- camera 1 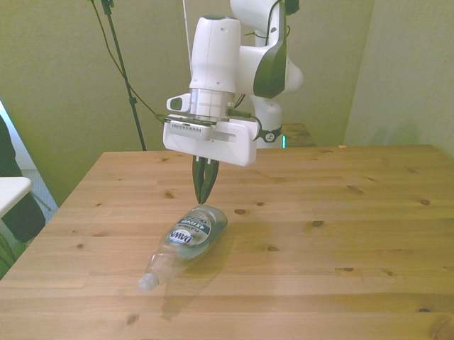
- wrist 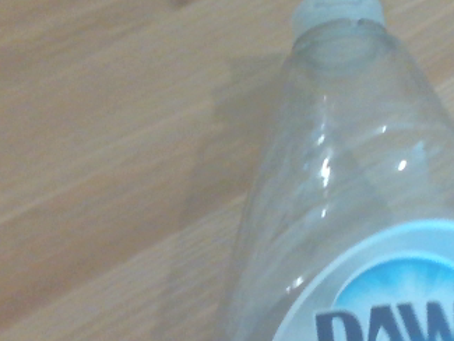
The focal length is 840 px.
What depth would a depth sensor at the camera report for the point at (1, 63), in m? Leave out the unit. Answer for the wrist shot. 0.325
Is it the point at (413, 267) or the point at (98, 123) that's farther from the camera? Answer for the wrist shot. point at (98, 123)
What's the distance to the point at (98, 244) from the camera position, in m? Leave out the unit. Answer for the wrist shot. 0.290
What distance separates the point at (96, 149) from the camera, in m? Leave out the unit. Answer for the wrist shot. 0.306
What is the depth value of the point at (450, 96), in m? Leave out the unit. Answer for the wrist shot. 0.309
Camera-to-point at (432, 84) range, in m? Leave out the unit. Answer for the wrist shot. 0.310
